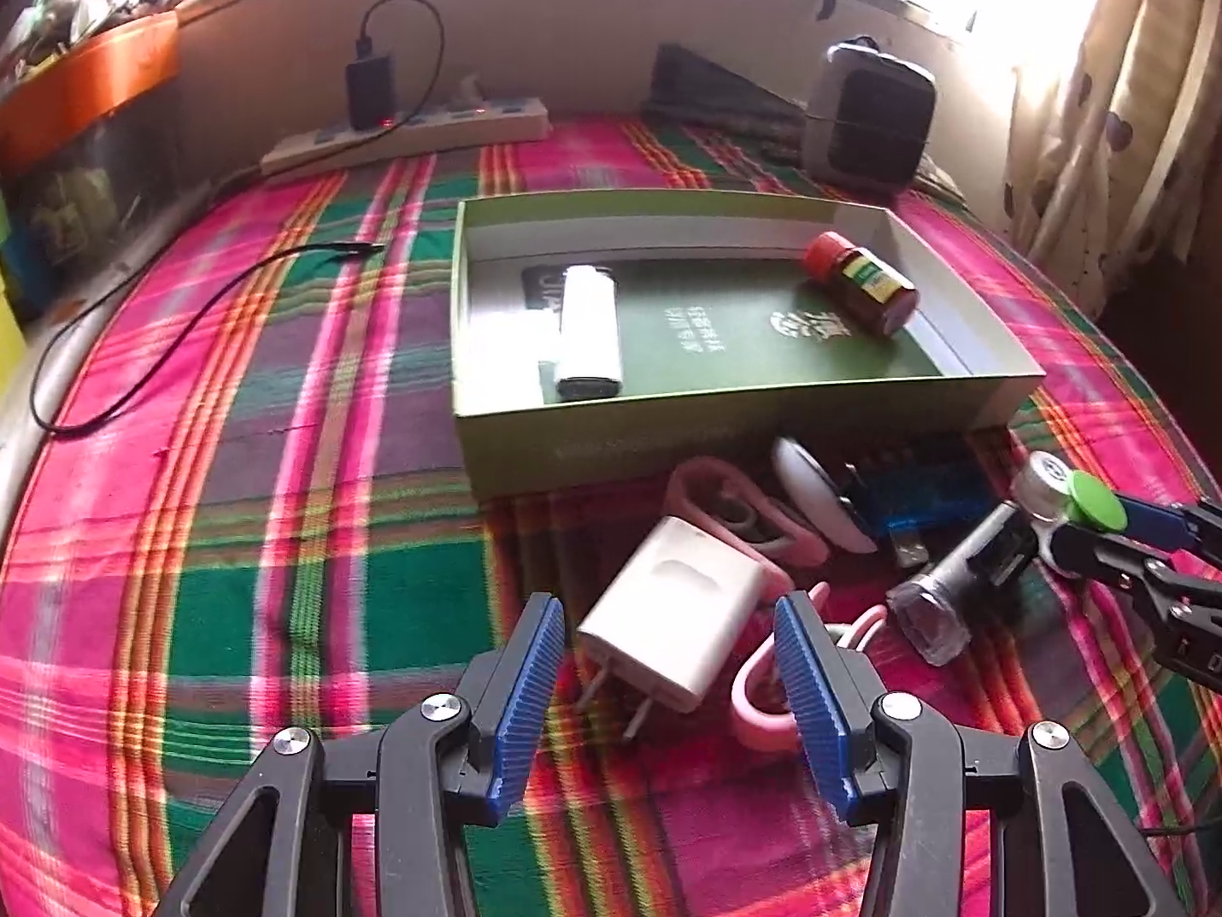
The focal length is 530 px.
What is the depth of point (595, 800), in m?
0.108
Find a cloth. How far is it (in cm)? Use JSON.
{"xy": [270, 545], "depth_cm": 13.2}
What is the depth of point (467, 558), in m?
0.143
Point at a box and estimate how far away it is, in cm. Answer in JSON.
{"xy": [735, 349], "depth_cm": 21.6}
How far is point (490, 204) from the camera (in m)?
0.215
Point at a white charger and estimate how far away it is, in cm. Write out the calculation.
Position in the image: (668, 619)
Edge pixels: (603, 595), (719, 668)
Apparent size = sqrt((719 - 603)^2 + (668 - 595)^2) = 137 px
Actual size ≈ 3.3 cm
Depth = focal length * actual size / apparent size = 530 * 3.3 / 137 = 12.8 cm
